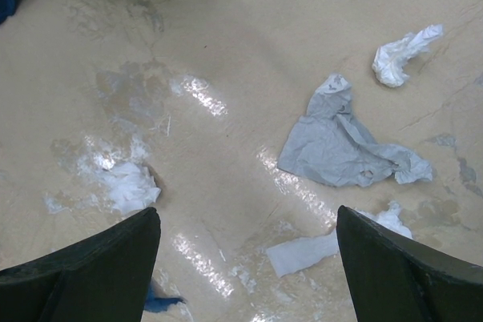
> Horizontal alignment with the grey sheet seen at column 340, row 147 requires moving which way, left or right?
right
> Say how far the tool tip is from the white strip seen at column 300, row 255.
15.5 cm
> Project the fingertip-to-grey sheet seen at column 340, row 147 vector onto the approach axis: how long is it?
12.6 cm
